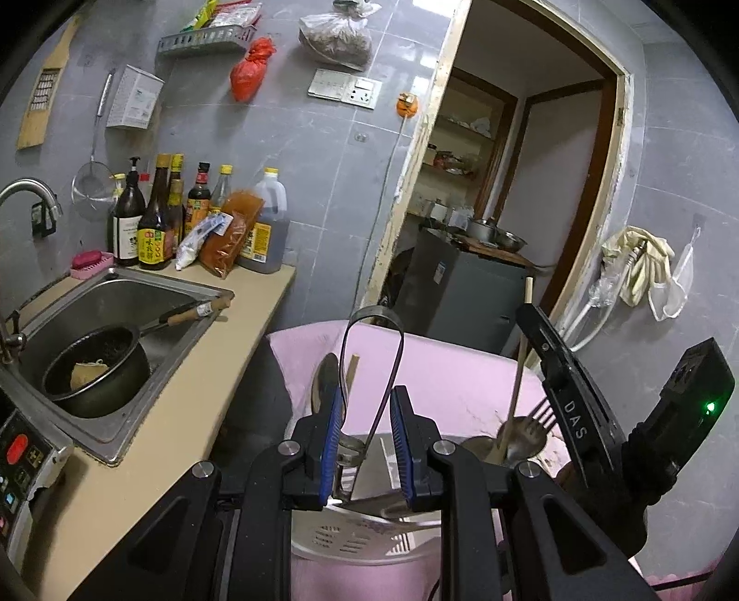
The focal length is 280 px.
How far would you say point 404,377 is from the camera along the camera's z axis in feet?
1.449

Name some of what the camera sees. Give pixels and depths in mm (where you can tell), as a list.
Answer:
- wooden stick (352,370)
- spoon (324,379)
- oil jug (268,227): 598 mm
- steel sink (139,296): 463 mm
- dark pot (97,370)
- fork (538,416)

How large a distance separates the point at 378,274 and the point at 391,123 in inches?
16.46

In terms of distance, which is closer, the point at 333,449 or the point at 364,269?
the point at 333,449

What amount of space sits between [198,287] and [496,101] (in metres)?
2.268

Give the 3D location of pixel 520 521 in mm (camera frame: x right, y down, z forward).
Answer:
(39, 50, 50)

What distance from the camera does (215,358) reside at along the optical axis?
14.23 inches

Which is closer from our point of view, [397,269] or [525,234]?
[525,234]

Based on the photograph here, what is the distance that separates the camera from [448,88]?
1504mm

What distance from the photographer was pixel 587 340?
0.804 m

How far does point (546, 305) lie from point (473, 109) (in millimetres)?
1659

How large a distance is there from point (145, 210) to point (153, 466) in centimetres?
54.9

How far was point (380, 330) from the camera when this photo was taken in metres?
0.496

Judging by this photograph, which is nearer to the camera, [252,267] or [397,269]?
[252,267]

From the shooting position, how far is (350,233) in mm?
721

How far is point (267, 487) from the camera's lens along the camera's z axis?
61mm

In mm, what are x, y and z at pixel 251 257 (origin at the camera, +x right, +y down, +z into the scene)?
(-272, -155, 633)

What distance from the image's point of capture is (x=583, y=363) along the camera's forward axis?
2.747ft
